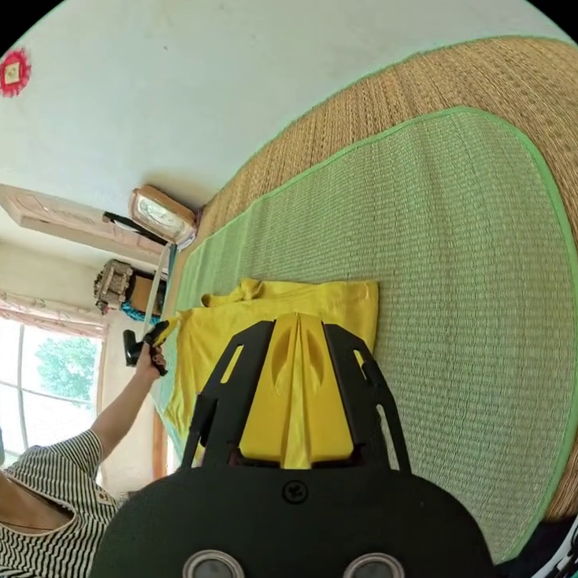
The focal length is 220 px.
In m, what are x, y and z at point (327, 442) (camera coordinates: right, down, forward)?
(0.011, 0.046, 0.055)

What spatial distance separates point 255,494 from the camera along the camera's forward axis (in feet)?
0.122

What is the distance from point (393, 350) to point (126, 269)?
106.90 inches

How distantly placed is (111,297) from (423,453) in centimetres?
275.4

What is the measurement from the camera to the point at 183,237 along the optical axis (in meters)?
1.116

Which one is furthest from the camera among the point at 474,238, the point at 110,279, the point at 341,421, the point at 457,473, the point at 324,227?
the point at 110,279

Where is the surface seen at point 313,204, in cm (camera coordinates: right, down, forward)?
(4.1, -14.5, 36.4)

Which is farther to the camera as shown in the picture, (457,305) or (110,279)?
(110,279)

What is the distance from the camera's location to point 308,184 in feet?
1.290

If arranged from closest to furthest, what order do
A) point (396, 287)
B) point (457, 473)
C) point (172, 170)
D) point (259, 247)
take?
1. point (457, 473)
2. point (396, 287)
3. point (259, 247)
4. point (172, 170)

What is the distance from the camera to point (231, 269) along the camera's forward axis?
54.7cm

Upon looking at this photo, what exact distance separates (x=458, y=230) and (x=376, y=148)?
0.195 meters

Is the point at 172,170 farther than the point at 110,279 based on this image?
No

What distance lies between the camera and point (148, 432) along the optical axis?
2693 millimetres

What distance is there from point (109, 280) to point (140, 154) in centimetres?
194.1

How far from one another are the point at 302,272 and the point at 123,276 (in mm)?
2542

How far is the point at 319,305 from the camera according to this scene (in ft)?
0.883

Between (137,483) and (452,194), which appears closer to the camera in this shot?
(452,194)

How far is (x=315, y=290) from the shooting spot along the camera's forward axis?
282mm

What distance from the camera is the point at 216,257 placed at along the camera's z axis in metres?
0.661

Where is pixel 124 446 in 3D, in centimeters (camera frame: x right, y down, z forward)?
(-267.5, 236.2, 232.8)

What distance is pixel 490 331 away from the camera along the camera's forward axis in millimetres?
131

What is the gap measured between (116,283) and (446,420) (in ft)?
9.082
